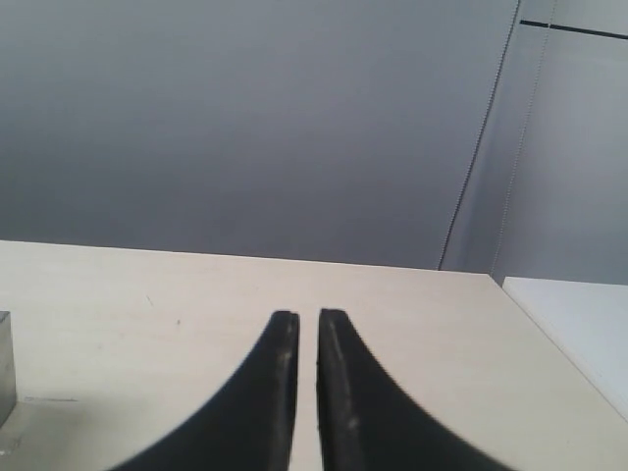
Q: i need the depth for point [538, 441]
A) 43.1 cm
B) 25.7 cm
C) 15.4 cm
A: A)
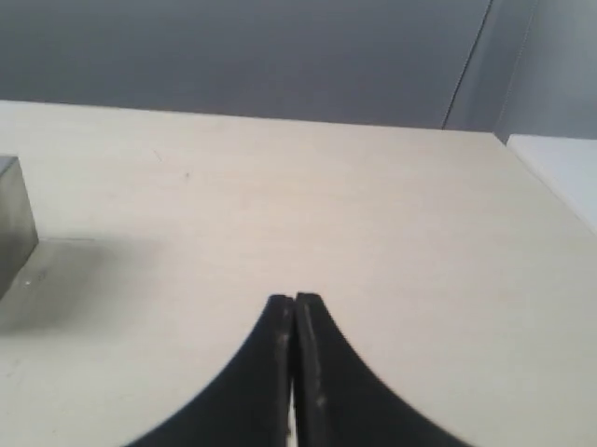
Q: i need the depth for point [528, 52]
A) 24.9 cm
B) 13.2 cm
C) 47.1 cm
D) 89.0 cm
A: D)
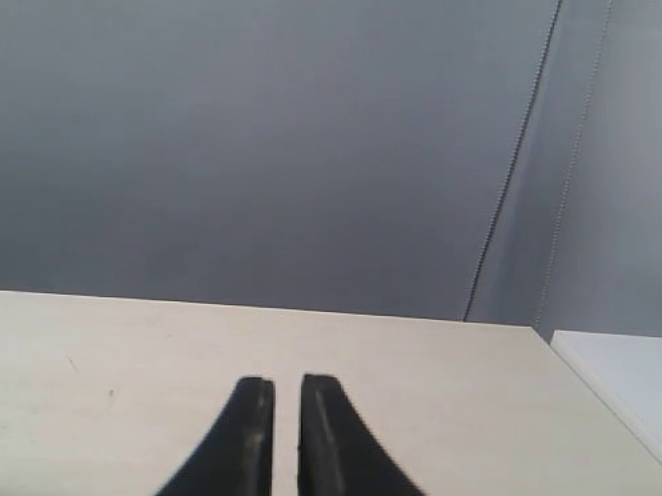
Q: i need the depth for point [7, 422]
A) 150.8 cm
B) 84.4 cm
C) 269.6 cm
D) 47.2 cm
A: D)
